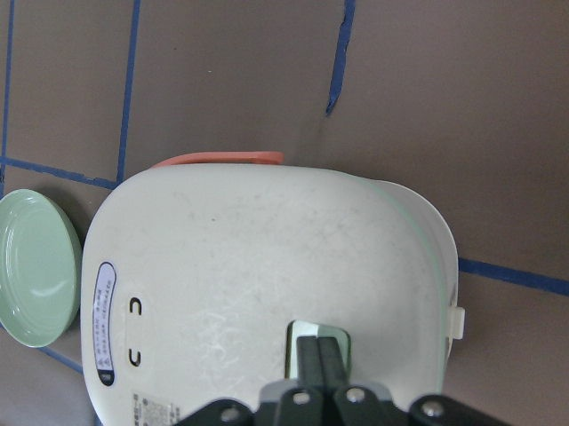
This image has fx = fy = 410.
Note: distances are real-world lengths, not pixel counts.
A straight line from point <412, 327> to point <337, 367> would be 4 centimeters long.
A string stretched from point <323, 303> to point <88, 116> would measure 44 centimeters.
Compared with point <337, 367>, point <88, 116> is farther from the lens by 35 centimeters.
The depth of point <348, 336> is 15 centimeters.
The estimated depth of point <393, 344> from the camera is 15 centimeters.
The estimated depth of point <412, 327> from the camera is 15 centimeters.
